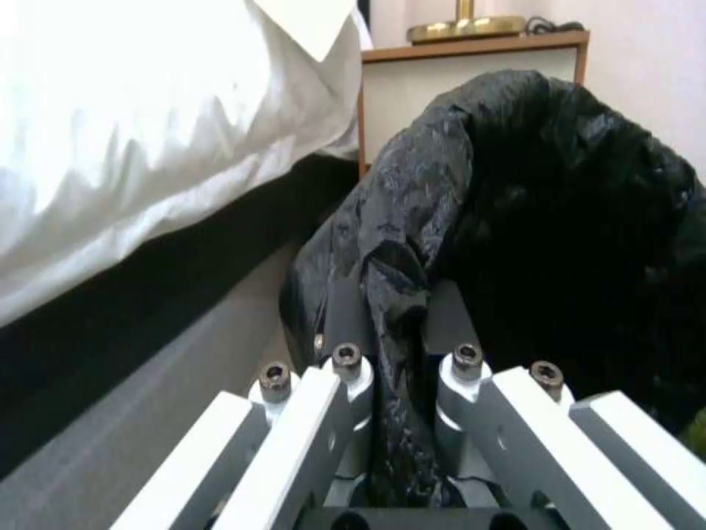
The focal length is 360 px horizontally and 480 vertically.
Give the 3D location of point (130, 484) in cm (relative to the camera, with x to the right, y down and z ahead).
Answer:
(-25.2, 18.2, 40.4)

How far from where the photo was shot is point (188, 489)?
67 mm

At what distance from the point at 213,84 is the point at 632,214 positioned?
0.389 metres

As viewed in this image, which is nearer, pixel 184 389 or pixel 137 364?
pixel 137 364

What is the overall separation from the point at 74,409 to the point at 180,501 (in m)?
0.381

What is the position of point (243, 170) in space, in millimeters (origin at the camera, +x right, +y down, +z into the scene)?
(-144, -96, 467)

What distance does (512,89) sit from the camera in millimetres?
142

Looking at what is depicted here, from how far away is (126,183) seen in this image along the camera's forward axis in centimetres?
31.6

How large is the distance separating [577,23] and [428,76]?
0.342 m

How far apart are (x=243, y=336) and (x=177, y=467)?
585 mm

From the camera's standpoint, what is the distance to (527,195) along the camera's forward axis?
0.171 meters

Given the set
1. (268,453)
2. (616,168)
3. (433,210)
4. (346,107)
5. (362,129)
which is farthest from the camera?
(362,129)

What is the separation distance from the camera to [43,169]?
0.837ft

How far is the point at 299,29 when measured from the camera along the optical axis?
445 millimetres

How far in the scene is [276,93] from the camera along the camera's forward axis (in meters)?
0.491

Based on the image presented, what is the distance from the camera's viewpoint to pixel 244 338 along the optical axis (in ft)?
2.087

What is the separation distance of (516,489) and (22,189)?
320 mm

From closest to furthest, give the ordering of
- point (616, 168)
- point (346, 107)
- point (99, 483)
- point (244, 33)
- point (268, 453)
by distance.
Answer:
1. point (268, 453)
2. point (616, 168)
3. point (99, 483)
4. point (244, 33)
5. point (346, 107)

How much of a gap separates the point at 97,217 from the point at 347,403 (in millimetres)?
302

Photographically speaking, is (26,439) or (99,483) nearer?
(26,439)

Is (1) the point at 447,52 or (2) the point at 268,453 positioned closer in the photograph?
(2) the point at 268,453

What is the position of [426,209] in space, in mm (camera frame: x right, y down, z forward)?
(23, -15, 118)

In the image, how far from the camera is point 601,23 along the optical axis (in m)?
0.789
